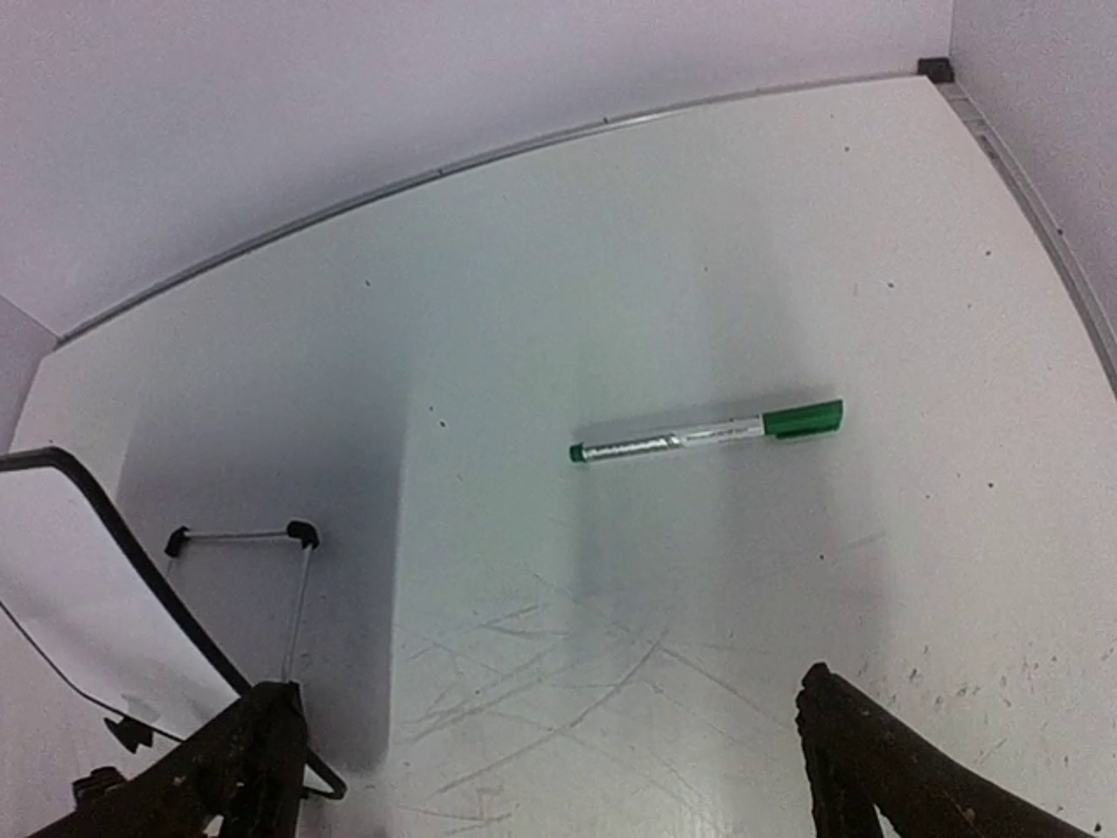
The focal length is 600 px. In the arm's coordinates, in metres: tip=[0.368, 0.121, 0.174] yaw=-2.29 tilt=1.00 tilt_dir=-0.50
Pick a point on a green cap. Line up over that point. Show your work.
Green cap: at (821, 418)
Going straight down, the gripper lands at: (680, 716)
Error right in the image: about 0.082 m
Error up in the image: about 0.131 m
Image right, in the arm's axes = (cos(yaw), sin(yaw)) = (cos(-2.29), sin(-2.29)) = (-0.659, -0.752)
Image up, in the arm's axes = (-sin(yaw), cos(yaw)) = (0.752, -0.659)
Move = error right * image right + error up * image up = 0.082 * (-0.659, -0.752) + 0.131 * (0.752, -0.659) = (0.044, -0.148) m
New position = tip + move = (0.368, 0.121) + (0.044, -0.148) = (0.412, -0.027) m
Distance to move = sqrt(0.044^2 + (-0.148)^2) = 0.154 m
Lined up before moving (within 0.02 m)? 0.154 >= 0.02, so no
